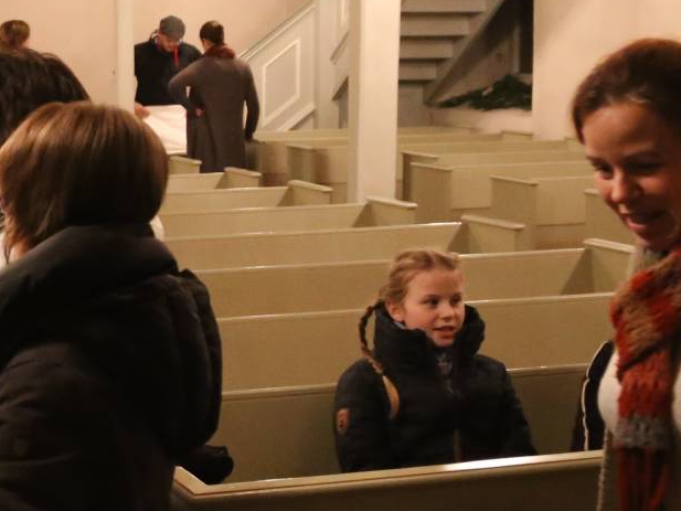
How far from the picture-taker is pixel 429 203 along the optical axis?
10.5 meters

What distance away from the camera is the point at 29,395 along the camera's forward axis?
6.73 feet

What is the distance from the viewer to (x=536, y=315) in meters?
5.44

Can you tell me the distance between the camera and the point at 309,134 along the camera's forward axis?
44.4ft

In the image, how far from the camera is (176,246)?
6355 millimetres

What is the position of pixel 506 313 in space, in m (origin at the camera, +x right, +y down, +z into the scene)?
(0.49, 0.18, 5.38)

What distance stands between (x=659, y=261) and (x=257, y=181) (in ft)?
26.4

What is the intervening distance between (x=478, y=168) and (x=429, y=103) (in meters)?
5.41

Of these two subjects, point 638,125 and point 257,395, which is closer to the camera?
point 638,125

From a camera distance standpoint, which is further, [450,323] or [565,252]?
[565,252]

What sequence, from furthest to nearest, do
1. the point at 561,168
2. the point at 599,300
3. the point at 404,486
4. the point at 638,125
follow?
the point at 561,168 → the point at 599,300 → the point at 404,486 → the point at 638,125

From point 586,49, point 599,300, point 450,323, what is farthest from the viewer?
point 586,49

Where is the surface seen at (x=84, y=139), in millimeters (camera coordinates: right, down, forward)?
(-314, -142, 2193)

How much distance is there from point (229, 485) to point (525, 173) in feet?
24.0

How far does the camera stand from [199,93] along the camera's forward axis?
12346mm

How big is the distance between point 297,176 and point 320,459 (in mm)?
8069

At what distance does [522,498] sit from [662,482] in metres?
1.32

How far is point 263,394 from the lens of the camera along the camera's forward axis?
14.4 ft

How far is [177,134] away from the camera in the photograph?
48.9ft

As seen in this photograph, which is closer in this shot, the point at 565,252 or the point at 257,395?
the point at 257,395

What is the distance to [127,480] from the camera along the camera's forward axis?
2109mm

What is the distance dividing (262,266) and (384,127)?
3653 millimetres

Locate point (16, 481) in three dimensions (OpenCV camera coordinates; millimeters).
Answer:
(-376, 261, 2041)
